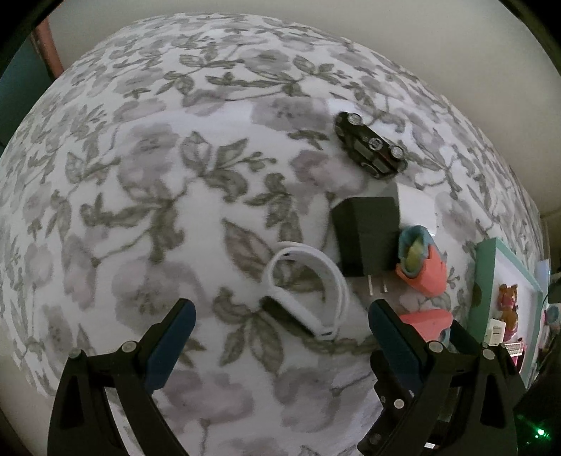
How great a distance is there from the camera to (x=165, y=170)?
152 mm

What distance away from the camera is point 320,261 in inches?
5.37

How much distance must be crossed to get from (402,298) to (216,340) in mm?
143

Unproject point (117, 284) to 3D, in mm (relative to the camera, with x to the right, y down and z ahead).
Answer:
(-119, 39, 122)

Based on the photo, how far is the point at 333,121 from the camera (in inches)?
7.48

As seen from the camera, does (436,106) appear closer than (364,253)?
No

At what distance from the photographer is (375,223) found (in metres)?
0.132

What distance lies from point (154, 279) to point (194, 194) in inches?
2.62

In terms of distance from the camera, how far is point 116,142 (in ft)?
0.504

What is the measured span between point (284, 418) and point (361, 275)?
117 millimetres

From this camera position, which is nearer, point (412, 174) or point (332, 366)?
point (332, 366)

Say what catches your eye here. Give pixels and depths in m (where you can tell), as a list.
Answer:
- white wristband (310, 287): 0.142 m
- black plug adapter (367, 235): 0.129 m
- black toy car (370, 146): 0.156 m
- teal-rimmed white tray (485, 280)

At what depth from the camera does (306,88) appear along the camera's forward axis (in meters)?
0.202

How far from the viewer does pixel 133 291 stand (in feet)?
0.404

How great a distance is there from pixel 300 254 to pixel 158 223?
10.3 cm

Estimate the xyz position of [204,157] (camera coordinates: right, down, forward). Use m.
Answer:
(-0.060, -0.056, 0.159)

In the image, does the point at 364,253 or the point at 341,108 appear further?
the point at 341,108

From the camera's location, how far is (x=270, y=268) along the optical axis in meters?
0.132
